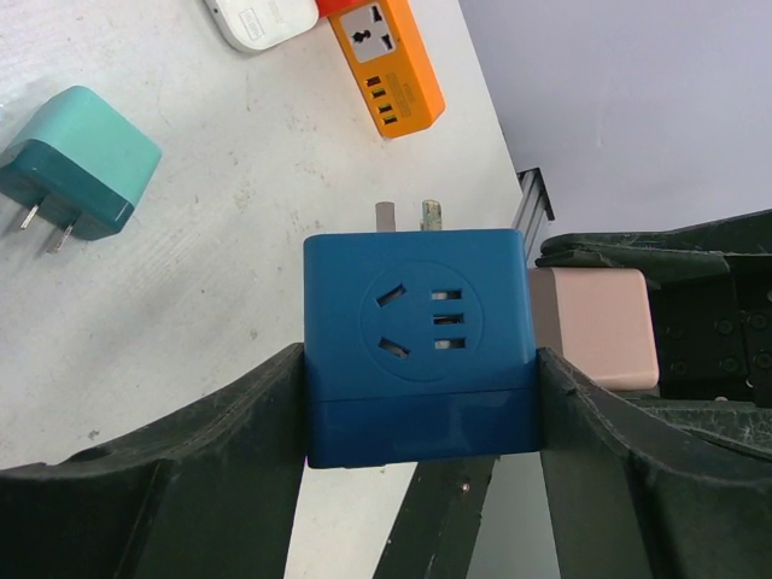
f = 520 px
Q1. Toward the teal plug at (79, 163): must the blue cube at (420, 344) shift left or right in the frame?
A1. Left.

Q2. Vertically in the frame, which direction is the blue cube at (420, 344) from the teal plug at (79, 163): down or up?
A2. Down.

Q3. I'm curious, is the blue cube at (420, 344) narrower than 0.03 m? Reply YES or NO.
A3. NO.

Q4. Is the blue cube at (420, 344) farther from the camera or closer to it than the teal plug at (79, 163)?
A4. Closer.

